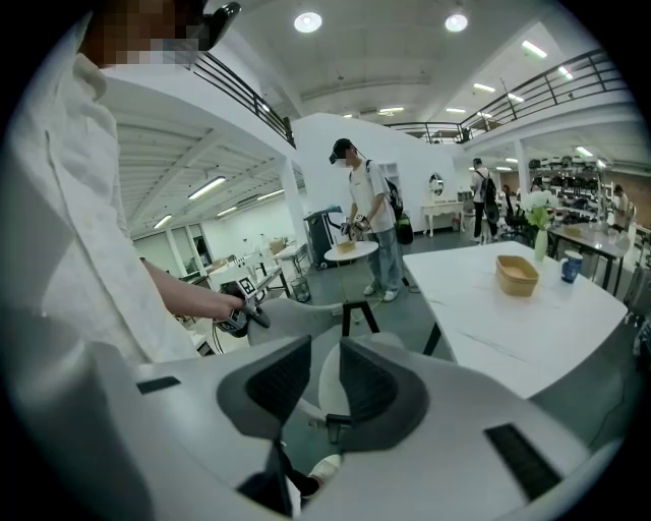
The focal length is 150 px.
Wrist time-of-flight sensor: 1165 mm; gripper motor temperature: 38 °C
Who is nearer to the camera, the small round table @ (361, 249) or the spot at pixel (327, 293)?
The small round table @ (361, 249) is nearer the lens.
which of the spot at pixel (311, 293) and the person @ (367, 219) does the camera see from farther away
I'd go with the spot at pixel (311, 293).
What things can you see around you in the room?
People, tables, chairs, a basket, a cup, a vase of flowers, ceiling lights and railings
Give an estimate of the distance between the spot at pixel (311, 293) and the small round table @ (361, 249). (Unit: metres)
Best guess: 1.14 m.
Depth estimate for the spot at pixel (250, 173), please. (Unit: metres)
Close to 3.37 m.
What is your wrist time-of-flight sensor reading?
1165 mm
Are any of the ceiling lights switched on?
Yes, several ceiling lights are on.
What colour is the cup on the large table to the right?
Dark blue
